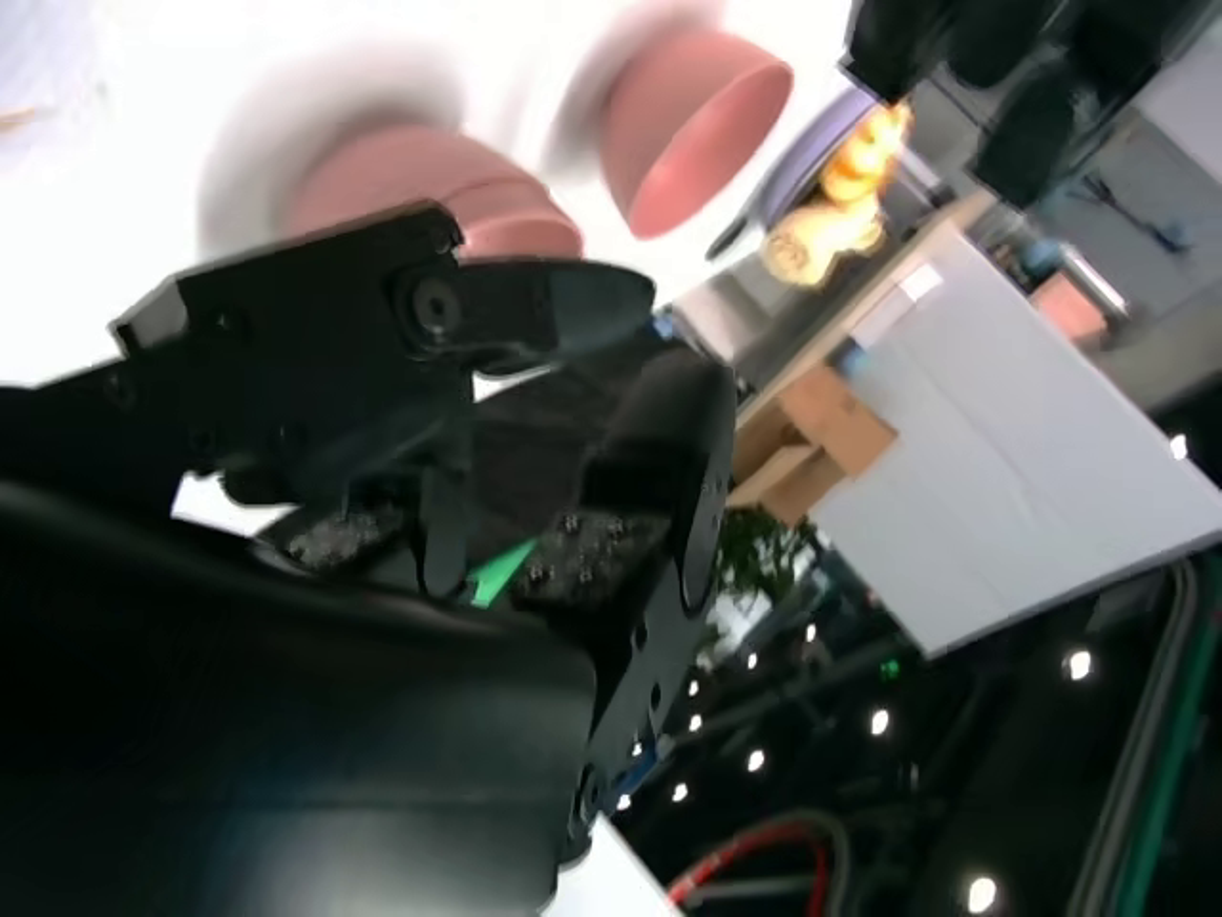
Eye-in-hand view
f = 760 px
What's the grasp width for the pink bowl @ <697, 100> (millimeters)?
102 millimeters.
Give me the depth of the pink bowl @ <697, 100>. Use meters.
0.363 meters.
